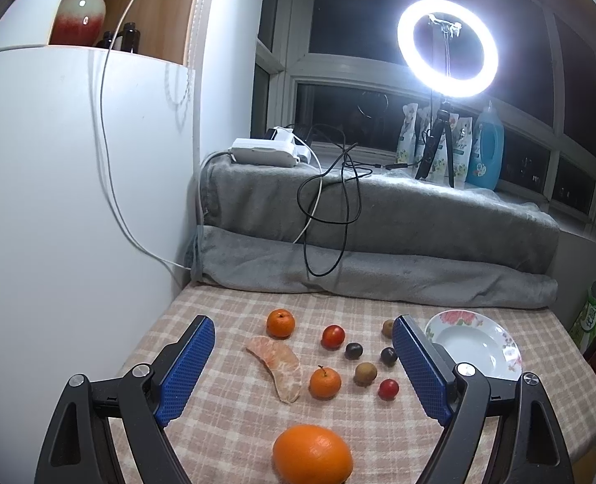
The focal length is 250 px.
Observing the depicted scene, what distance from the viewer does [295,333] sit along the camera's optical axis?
358 millimetres

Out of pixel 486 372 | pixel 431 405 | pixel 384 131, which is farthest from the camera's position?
pixel 384 131

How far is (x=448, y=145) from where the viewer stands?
1.596 ft

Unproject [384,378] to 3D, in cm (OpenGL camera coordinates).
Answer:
(11.2, -17.8, -28.2)

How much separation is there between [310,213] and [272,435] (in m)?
0.35

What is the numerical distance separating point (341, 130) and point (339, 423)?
1159 mm

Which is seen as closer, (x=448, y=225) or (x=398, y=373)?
(x=398, y=373)

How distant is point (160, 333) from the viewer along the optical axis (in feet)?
1.07

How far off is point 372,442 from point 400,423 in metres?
0.04

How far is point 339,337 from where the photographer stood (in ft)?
1.07

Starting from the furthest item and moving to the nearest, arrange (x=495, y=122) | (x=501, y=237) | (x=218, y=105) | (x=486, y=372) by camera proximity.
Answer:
(x=495, y=122) > (x=218, y=105) > (x=501, y=237) > (x=486, y=372)

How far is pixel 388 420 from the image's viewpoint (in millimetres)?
223

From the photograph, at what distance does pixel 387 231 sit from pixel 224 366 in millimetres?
347

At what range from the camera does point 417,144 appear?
0.73 m

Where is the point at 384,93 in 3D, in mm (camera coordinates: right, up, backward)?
(397, 695, -988)

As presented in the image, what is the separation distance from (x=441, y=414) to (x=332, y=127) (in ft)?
3.97

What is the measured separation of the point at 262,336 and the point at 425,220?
339 mm

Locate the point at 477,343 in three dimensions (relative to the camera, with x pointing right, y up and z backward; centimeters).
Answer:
(29.1, -16.3, -31.2)

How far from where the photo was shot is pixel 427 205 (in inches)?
16.00

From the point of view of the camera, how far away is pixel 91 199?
0.711 ft

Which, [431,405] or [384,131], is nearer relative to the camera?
[431,405]

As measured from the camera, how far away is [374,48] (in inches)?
34.39
